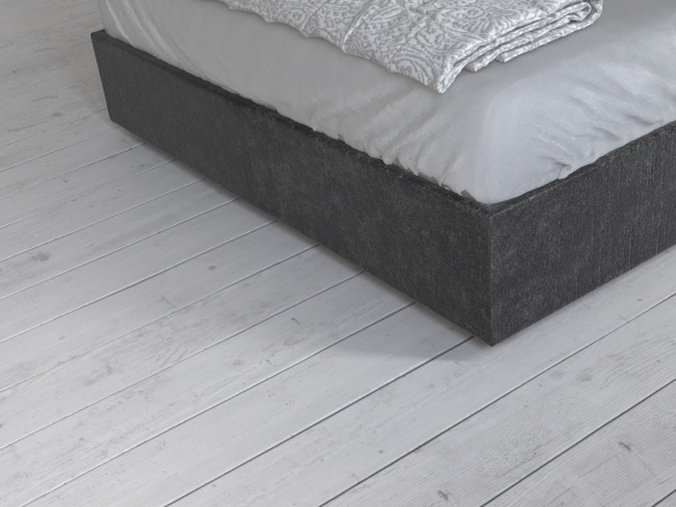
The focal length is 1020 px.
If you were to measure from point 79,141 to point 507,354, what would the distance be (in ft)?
5.47

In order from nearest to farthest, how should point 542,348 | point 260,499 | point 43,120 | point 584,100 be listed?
point 260,499
point 584,100
point 542,348
point 43,120

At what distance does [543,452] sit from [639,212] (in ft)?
1.92

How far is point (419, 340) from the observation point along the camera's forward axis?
2.04 meters

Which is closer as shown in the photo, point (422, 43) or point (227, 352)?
point (422, 43)

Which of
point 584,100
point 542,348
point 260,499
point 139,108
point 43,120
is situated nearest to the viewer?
point 260,499

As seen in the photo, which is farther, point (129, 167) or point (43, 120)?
point (43, 120)

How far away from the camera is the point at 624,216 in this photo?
6.68ft

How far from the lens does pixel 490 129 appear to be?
1.77 m

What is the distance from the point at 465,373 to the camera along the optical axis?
6.36ft

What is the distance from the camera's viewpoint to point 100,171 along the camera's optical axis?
9.47 ft

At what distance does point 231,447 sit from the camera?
181 centimetres

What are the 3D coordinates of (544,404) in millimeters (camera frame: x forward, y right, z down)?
(1839, 367, 269)

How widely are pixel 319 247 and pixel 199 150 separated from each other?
48 centimetres

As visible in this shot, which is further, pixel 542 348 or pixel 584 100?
pixel 542 348

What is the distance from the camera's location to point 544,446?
1.75 metres

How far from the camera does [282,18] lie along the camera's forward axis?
2.13m

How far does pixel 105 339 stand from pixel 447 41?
37.3 inches

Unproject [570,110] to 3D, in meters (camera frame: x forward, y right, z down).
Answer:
(1.82, 0.40, -0.25)

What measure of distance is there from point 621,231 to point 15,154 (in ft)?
6.08

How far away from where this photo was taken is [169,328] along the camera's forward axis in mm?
2163

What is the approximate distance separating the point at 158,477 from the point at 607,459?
2.51 feet

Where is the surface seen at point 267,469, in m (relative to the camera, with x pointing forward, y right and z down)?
(1.76, -0.12, 0.38)
